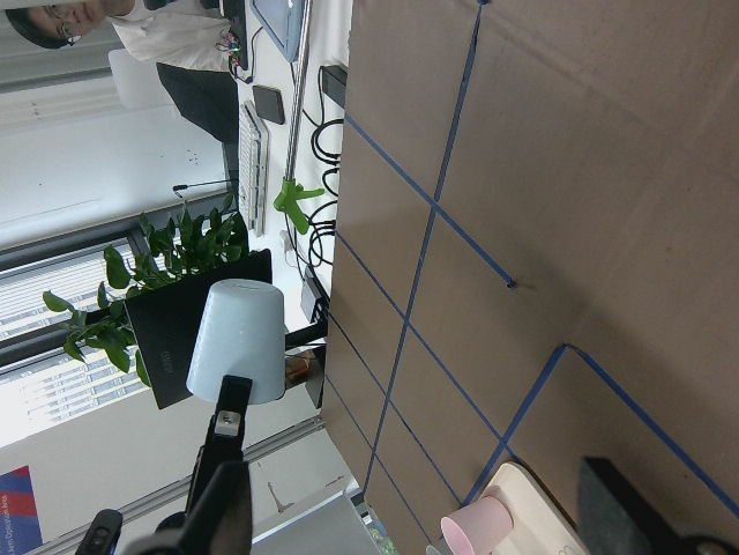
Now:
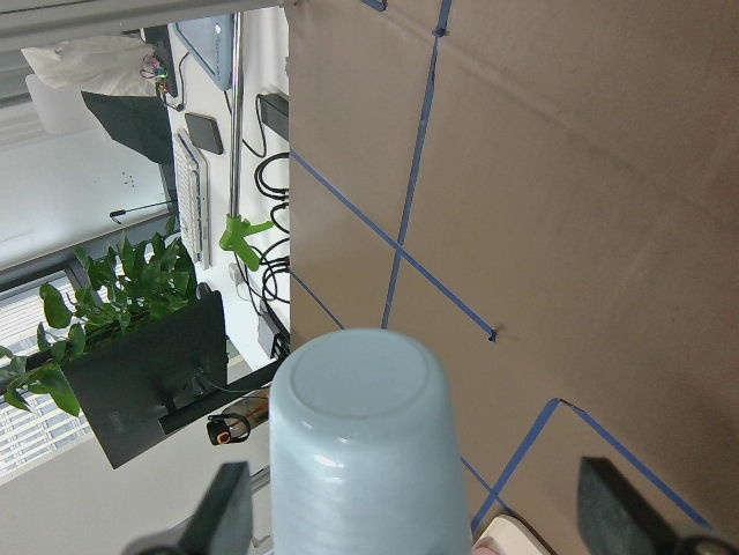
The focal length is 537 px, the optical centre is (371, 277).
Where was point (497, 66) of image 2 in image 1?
[530, 30]
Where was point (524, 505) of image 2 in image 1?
[530, 452]
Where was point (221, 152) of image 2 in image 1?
[282, 121]
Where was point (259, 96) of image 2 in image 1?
[321, 68]
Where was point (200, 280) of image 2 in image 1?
[252, 248]
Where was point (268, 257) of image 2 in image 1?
[316, 219]
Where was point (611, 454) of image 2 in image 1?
[609, 396]
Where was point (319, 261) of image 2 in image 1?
[362, 221]
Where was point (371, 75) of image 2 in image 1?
[421, 41]
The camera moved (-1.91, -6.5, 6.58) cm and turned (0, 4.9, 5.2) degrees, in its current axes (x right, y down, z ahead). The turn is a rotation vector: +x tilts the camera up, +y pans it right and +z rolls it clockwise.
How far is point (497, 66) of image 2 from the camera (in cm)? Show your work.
Match in image 1: (530, 30)
Lens distortion: small
Without the rotation = (530, 30) rotated by (0, -4.9, -5.2) degrees = (459, 24)
Disparity in y = 24 - 66 = -42 px
Pixels from centre = 24 - 277 = -253 px
Depth = (focal length * move down - pixels from centre * move ahead) / disparity = (537 * (-6.5) - (-253) * 6.58) / (-42) = (-3490.5 - (-1664.74)) / (-42) = -1825.76 / (-42) = 43.5 cm
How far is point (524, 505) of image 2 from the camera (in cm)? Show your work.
Match in image 1: (530, 452)
Lens distortion: small
Without the rotation = (530, 452) rotated by (0, -4.9, -5.2) degrees = (496, 435)
Disparity in y = 435 - 505 = -70 px
Pixels from centre = 435 - 277 = 158 px
Depth = (focal length * move down - pixels from centre * move ahead) / disparity = (537 * (-6.5) - 158 * 6.58) / (-70) = (-3490.5 - 1039.64) / (-70) = -4530.14 / (-70) = 64.7 cm
